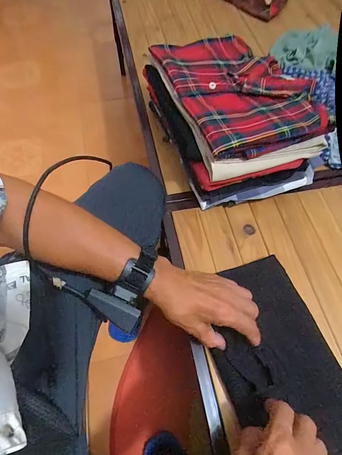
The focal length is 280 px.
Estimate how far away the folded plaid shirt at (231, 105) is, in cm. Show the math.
Edge pixels: (149, 48), (334, 124)
Actual span ≈ 36.1 cm
Apparent span = √((334 − 149)² + (124 − 48)²) = 200 px
Distance = focal length × actual span / apparent span = 280 × 36.1 / 200 = 50.5 cm
